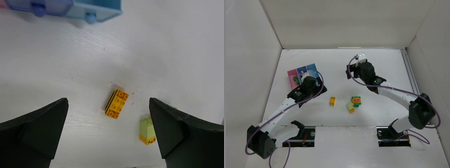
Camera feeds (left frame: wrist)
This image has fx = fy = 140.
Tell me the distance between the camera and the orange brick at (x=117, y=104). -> 301 millimetres
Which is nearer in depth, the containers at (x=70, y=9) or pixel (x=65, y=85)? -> the containers at (x=70, y=9)
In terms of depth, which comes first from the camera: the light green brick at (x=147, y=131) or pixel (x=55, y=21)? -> pixel (x=55, y=21)
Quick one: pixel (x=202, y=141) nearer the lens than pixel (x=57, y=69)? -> yes
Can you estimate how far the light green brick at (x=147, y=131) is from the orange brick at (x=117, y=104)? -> 120 millimetres
